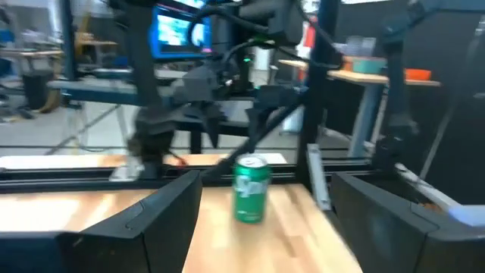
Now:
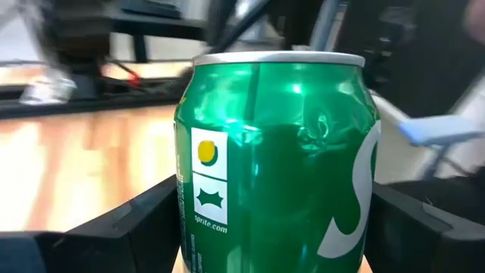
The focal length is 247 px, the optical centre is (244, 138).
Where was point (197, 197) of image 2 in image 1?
moved
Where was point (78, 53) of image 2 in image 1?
[150, 148]
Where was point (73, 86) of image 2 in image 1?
[143, 169]
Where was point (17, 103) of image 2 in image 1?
[107, 180]
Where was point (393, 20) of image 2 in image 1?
[399, 122]
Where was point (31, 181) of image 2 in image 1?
hidden
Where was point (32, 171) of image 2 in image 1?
hidden
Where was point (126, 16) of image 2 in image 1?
[187, 119]
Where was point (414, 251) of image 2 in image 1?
on the gripper
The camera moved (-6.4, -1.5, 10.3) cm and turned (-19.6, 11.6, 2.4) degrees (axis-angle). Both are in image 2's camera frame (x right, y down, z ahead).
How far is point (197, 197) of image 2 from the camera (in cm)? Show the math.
Match in image 1: it moved, so can't triangulate
Depth by eye ≈ 7.0 cm
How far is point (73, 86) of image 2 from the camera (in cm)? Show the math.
Match in image 1: (143, 169)
Lens distortion: small
Corrected for the turn = (143, 169) rotated by (19.6, -11.6, -2.4) degrees = (76, 88)
Parallax in x = 76 - 73 = 3 px, too small to triangulate
Depth by eye ≈ 37.6 cm
